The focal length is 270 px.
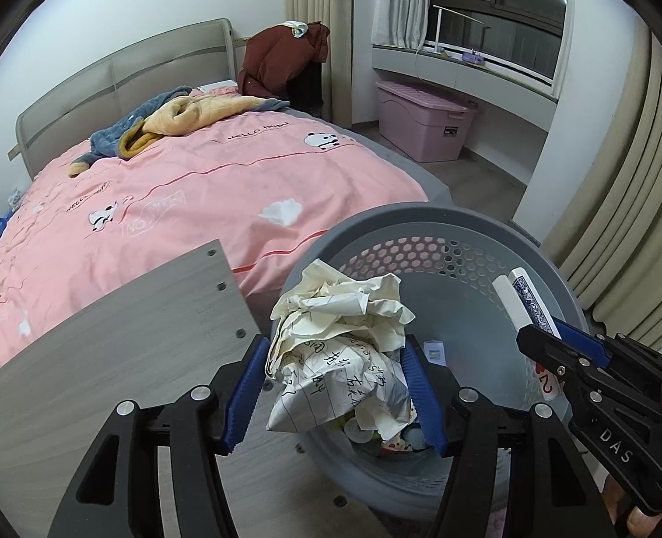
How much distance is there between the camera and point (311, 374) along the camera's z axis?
83 millimetres

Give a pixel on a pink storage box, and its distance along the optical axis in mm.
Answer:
[425,121], 1407 mm

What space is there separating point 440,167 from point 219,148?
5.052ft

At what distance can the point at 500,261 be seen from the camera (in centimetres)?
24.2

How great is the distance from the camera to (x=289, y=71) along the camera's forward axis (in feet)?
3.640

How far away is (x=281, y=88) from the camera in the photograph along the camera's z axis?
3.928 ft

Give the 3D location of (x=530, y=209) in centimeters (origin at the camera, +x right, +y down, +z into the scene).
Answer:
(99.9, -31.4, 106.6)

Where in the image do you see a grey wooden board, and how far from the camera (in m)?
[113, 353], 0.170 m

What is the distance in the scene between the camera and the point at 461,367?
1.097ft

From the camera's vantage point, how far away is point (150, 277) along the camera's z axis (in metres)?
0.224

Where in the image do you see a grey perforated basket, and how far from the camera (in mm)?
(420, 211), 246 mm

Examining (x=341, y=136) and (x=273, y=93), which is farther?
(x=273, y=93)

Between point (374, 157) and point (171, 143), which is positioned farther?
point (171, 143)

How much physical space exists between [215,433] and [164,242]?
38.6 centimetres

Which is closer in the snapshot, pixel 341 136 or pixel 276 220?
pixel 276 220

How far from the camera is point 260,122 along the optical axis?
797mm

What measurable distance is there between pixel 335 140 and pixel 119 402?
0.673 meters

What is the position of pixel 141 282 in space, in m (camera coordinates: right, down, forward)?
(-0.188, 0.011, 0.221)

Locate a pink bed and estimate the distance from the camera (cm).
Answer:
(180, 191), 40.8 cm

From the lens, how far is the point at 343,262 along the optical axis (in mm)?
244

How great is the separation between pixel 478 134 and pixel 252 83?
1.591 meters
